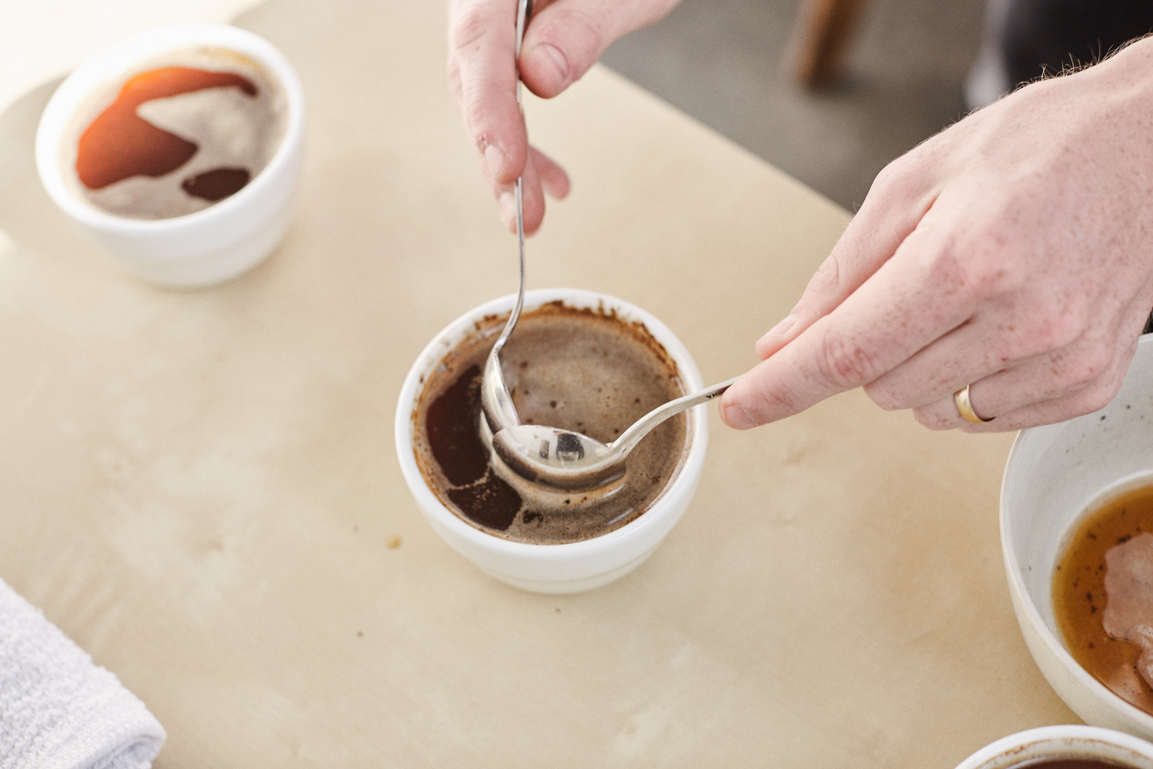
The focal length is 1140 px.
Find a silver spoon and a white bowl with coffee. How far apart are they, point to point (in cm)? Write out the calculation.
Silver spoon: at (580, 449), depth ≈ 35.1 cm
White bowl with coffee: at (562, 392), depth ≈ 38.6 cm
Difference across the image ≈ 1.8 cm
Depth difference = 38.6 - 35.1 = 3.5 cm
Straight-line distance = √(difference across the image² + depth difference²) = √(1.8² + 3.5²) = 3.9 cm
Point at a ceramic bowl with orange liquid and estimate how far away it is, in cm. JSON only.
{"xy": [179, 151], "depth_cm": 44.1}
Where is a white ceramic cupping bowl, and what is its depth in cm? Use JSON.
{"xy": [555, 556], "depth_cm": 32.9}
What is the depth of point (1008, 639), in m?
0.36
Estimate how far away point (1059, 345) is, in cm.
30.2
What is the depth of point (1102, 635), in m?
0.35
